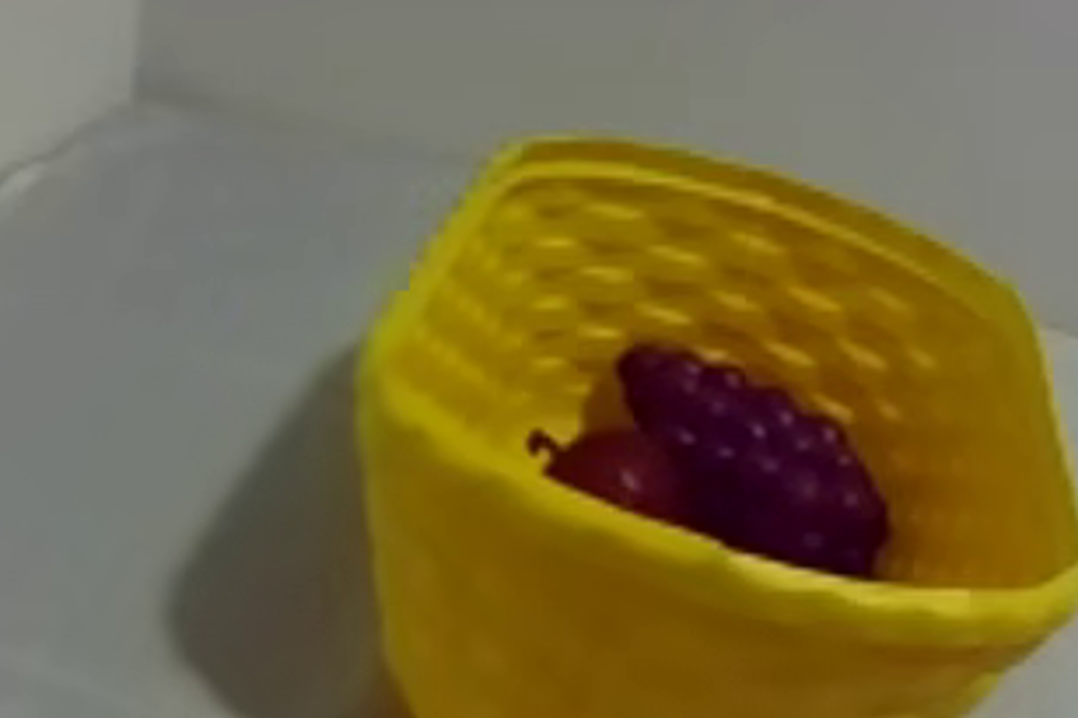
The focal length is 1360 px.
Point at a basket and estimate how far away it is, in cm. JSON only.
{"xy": [680, 677], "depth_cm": 30.8}
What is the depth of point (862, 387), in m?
0.473
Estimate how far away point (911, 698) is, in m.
0.310
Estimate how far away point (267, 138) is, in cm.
71.9
